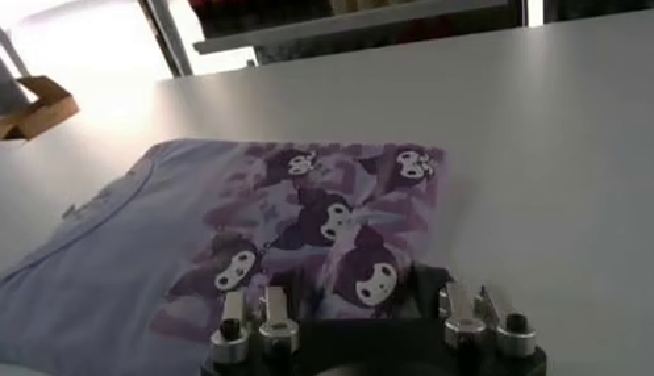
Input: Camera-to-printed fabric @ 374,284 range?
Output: 8.2 inches
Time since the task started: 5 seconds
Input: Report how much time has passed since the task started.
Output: 5 seconds have passed since the task started.
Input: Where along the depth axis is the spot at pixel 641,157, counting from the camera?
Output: 10.0 inches
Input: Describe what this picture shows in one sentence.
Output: A lavender garment printed with cartoon characters lies on a white table, with a black and metal gripper at the bottom of the view.
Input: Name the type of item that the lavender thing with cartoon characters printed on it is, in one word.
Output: Garment
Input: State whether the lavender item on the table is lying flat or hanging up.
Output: It is lying flat on the table.
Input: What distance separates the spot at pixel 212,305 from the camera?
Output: 10.0 inches
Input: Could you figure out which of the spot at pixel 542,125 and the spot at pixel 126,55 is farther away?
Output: The spot at pixel 126,55
